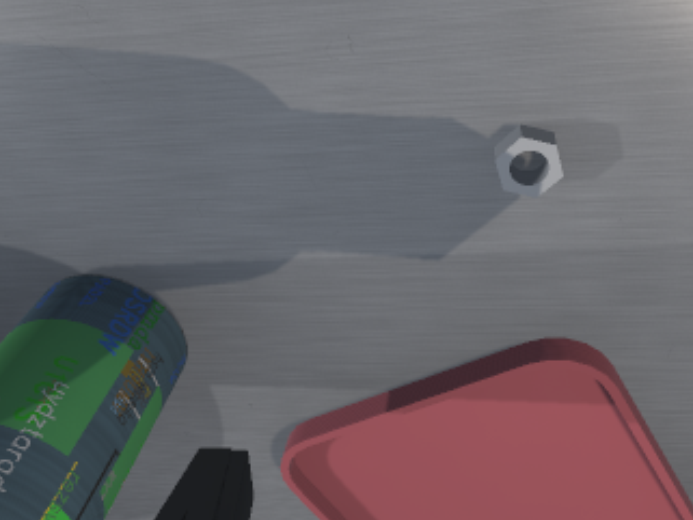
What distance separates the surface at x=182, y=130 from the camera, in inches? ~7.9 inches
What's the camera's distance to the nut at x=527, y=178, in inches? ~7.3 inches
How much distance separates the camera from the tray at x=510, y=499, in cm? ~26.4 centimetres
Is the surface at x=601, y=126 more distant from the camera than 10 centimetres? yes
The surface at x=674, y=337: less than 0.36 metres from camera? yes
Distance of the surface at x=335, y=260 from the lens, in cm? ~21.7 centimetres
